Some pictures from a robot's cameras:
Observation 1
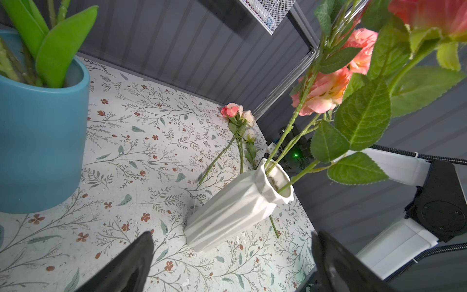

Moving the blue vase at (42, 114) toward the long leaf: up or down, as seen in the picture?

up

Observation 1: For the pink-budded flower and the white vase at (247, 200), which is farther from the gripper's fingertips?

pink-budded flower

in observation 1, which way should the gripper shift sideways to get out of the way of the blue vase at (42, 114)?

right

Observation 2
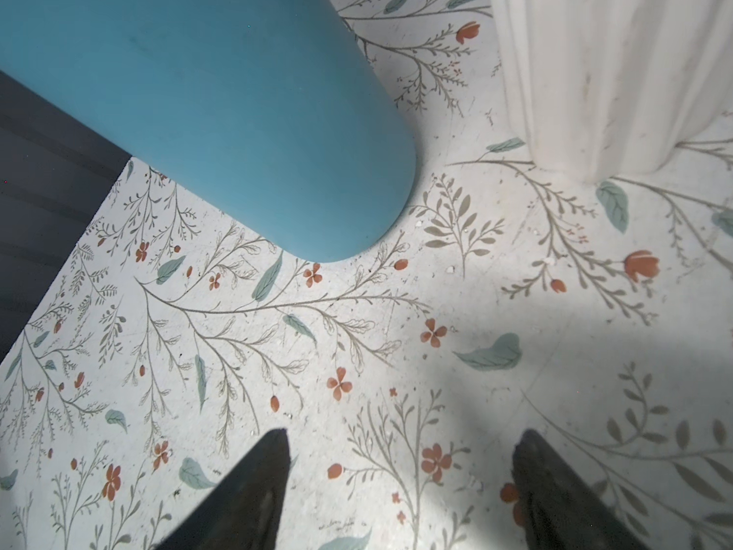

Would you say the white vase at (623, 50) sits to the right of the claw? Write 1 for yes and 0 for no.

1

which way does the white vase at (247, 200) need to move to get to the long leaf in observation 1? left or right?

left

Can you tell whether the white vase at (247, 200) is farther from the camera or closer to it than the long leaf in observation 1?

farther

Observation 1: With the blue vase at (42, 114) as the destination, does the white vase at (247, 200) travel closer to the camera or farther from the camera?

closer

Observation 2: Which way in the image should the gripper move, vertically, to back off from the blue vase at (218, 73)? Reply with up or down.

down

